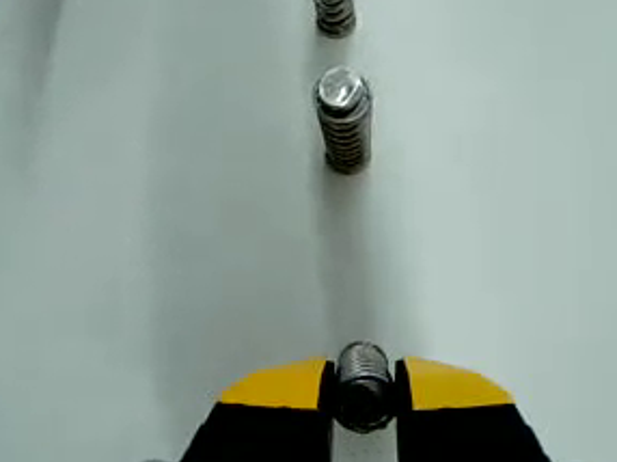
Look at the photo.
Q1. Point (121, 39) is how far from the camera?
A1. ~0.188 metres

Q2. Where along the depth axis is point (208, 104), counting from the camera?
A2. ~0.178 metres

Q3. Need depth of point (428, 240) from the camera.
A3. ~0.160 metres

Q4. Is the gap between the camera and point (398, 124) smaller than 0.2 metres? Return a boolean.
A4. true

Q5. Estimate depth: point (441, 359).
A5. ~0.153 metres

